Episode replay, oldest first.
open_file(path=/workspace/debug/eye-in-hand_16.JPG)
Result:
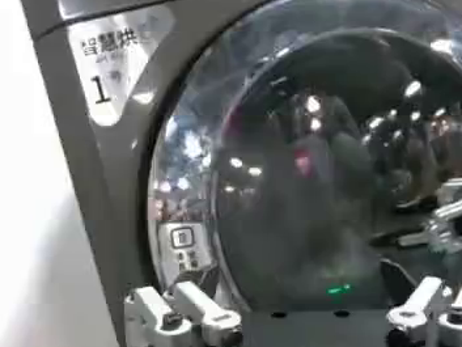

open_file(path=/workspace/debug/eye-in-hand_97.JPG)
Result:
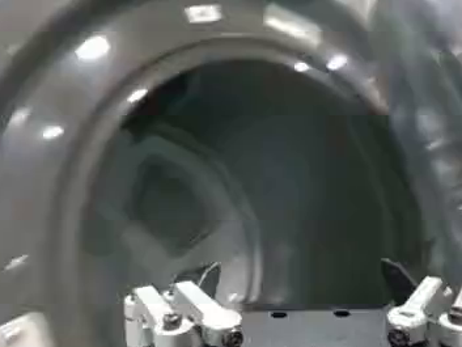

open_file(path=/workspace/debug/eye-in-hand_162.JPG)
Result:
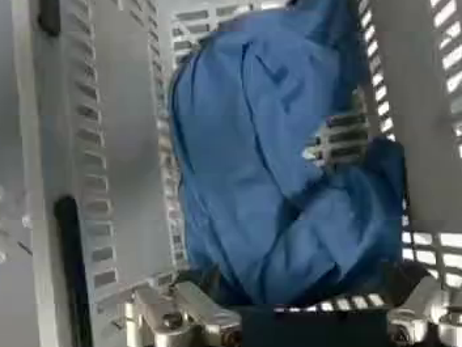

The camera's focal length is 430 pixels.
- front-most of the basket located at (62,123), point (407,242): the basket located at (62,123)
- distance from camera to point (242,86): 479 mm
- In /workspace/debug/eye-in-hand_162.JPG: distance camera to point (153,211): 454 mm
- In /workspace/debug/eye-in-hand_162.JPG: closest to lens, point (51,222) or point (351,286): point (51,222)
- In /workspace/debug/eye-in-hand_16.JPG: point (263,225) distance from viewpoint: 524 mm
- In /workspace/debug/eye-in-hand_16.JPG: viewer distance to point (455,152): 528 mm
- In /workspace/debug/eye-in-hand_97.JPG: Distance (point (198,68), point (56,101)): 122 mm
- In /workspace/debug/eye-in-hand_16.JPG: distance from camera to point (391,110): 539 mm
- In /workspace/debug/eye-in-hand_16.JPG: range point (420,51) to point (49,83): 447 mm
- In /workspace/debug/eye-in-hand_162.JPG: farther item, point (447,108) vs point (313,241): point (313,241)
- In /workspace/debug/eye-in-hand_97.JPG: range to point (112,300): 338 mm
